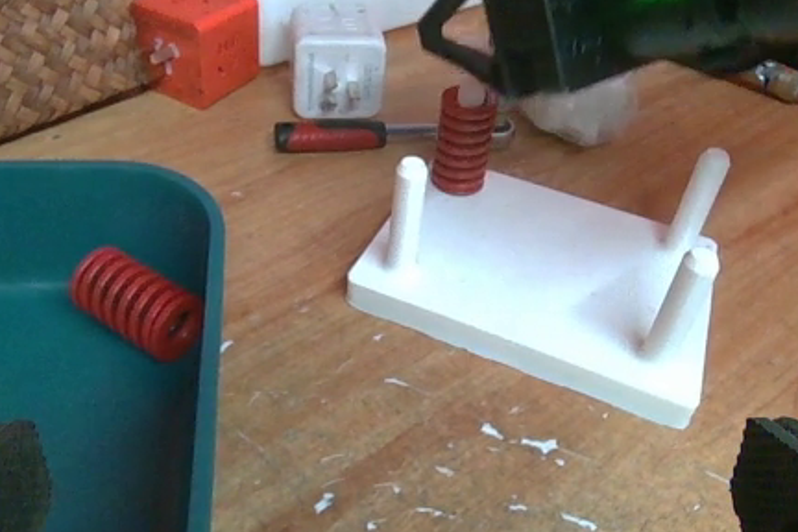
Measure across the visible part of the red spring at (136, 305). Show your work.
Physical size ≈ 2.9 cm
Endpoints: (118, 333), (158, 273)
Apparent size = √((158 − 118)² + (333 − 273)²) = 72 px
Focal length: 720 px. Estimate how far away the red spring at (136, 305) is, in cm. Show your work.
Depth = focal length × physical size / apparent size = 720 × 2.9 / 72 = 29.0 cm
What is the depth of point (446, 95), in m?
0.371
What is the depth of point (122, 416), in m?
0.277
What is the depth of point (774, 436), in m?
0.085
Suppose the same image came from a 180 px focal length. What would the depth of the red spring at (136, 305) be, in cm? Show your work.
Depth = focal length × physical size / apparent size = 180 × 2.9 / 72 = 7.2 cm
